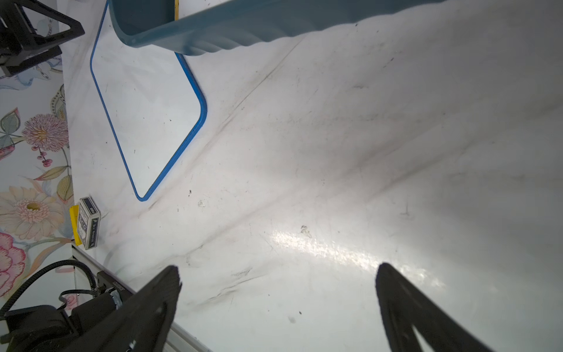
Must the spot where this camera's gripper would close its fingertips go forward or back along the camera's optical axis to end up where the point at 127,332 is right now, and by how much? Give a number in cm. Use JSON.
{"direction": "back", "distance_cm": 3.1}

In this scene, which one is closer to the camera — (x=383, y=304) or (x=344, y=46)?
(x=383, y=304)

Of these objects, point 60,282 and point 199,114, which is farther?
point 60,282

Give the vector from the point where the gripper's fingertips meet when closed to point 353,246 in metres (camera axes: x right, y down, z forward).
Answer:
(0.061, 0.006, 0.059)

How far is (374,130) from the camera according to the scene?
14.1 centimetres

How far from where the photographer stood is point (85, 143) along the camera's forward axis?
0.451 m

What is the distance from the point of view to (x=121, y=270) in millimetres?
389

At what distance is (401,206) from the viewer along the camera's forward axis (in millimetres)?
136

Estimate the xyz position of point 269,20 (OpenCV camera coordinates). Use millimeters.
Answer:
(-4, -96, 136)

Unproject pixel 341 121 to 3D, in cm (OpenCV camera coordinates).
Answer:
(5.1, -3.5, 15.2)

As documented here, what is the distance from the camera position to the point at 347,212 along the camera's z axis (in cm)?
15.5

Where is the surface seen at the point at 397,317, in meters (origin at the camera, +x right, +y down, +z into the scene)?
(0.052, 0.059, 0.083)

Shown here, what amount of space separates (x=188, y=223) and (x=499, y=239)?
0.287 metres

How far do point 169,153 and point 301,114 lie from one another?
7.96 inches

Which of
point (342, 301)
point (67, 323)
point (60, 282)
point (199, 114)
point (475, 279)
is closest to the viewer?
point (475, 279)

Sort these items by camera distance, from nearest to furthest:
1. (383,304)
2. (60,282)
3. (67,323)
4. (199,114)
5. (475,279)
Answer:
1. (383,304)
2. (475,279)
3. (199,114)
4. (67,323)
5. (60,282)

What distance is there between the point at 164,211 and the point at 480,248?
336 millimetres

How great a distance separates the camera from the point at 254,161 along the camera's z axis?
19.8cm

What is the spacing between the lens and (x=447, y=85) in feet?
0.392

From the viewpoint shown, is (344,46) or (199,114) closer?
(344,46)

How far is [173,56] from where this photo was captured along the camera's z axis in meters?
0.257

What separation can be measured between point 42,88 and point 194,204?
588 mm

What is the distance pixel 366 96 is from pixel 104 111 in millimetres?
469

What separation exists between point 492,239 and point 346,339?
12.4 cm

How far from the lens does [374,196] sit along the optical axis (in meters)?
0.144

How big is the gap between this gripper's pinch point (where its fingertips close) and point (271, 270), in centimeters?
11.0

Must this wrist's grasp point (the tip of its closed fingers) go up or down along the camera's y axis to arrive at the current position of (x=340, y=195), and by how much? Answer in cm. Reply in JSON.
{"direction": "up", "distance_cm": 3.2}
